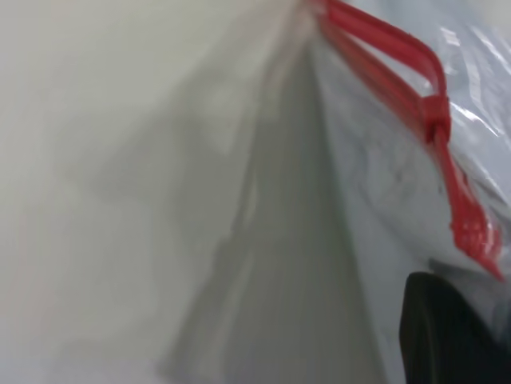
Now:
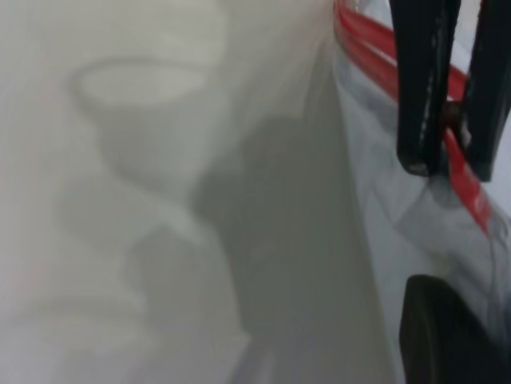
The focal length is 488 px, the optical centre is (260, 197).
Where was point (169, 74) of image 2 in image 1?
out of view
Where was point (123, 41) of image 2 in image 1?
out of view
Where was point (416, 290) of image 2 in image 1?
on the gripper
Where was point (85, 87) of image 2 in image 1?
out of view
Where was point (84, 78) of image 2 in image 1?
out of view
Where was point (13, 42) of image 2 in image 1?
out of view
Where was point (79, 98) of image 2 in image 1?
out of view
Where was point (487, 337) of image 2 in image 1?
on the gripper
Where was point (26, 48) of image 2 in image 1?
out of view
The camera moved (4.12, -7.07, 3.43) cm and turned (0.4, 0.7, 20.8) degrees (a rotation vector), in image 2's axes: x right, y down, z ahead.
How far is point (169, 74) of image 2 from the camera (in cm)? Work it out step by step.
In image 1: out of view, so can't triangulate
Estimated depth ≈ 27.4 cm
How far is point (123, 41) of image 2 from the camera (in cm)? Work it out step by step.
In image 1: out of view, so can't triangulate
Estimated depth ≈ 27.8 cm
